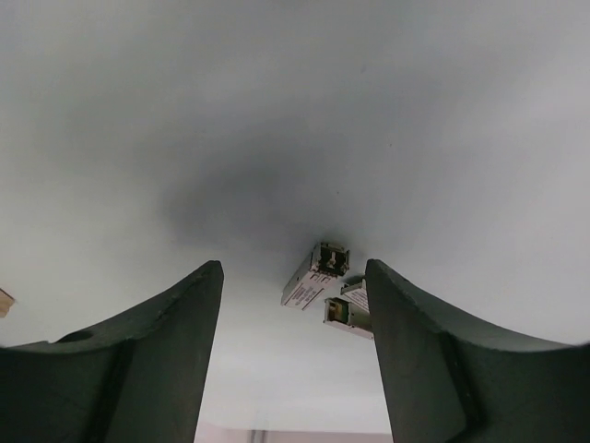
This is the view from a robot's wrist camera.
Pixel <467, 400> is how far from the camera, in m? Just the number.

0.061

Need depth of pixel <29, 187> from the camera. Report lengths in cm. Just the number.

14.5

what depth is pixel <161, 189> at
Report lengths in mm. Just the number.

137

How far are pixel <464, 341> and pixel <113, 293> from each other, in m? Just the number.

0.211

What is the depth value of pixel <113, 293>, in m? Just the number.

0.220

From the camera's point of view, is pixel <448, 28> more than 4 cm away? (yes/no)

yes

